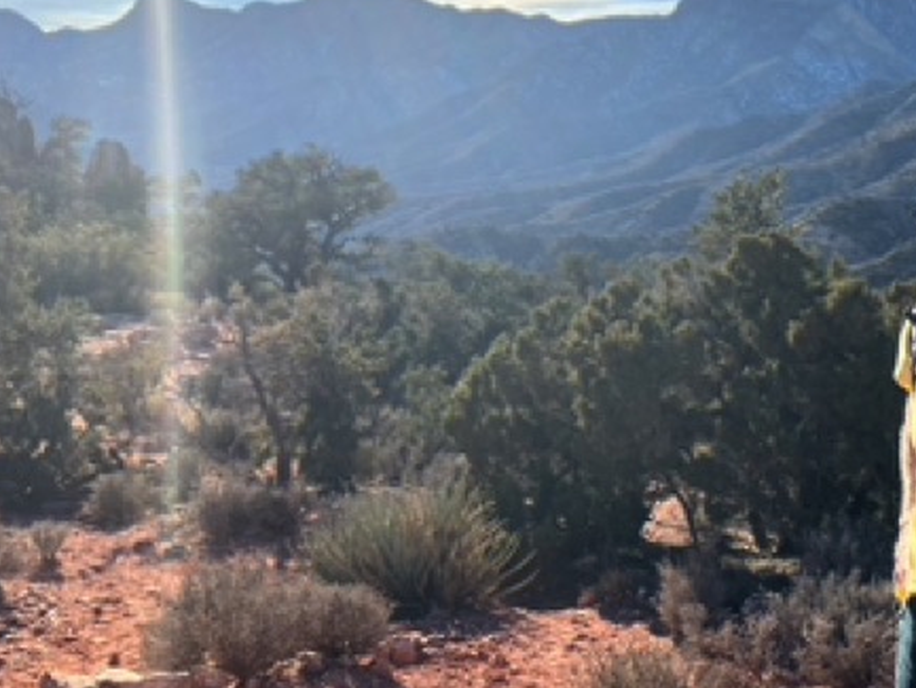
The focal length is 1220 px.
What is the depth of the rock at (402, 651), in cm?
614.5
